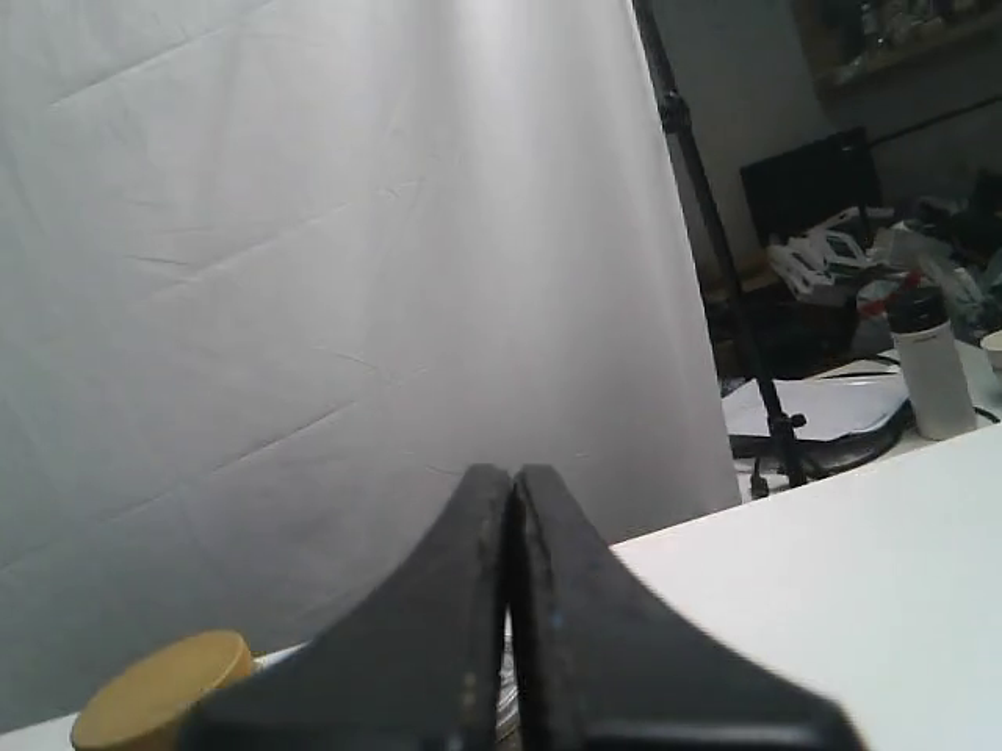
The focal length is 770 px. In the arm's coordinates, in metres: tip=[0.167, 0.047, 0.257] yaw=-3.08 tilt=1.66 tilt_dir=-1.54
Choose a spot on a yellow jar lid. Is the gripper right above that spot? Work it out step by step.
Yellow jar lid: at (158, 693)
Spot straight below the gripper: below the picture
Offset right in the picture: about -0.251 m
Offset up in the picture: about 0.254 m
Picture right, in the arm's axes = (cos(yaw), sin(yaw)) = (cos(-3.08), sin(-3.08)) = (-0.998, -0.062)
Picture up, in the arm's axes = (-sin(yaw), cos(yaw)) = (0.062, -0.998)
Move = offset right * picture right + offset up * picture up = -0.251 * (-0.998, -0.062) + 0.254 * (0.062, -0.998) = (0.266, -0.238) m
New position = tip + move = (0.167, 0.047) + (0.266, -0.238) = (0.433, -0.191) m
Length of the move = sqrt(0.266^2 + (-0.238)^2) = 0.357 m
Lined up (within 0.02 m)? 0.357 >= 0.02, so no
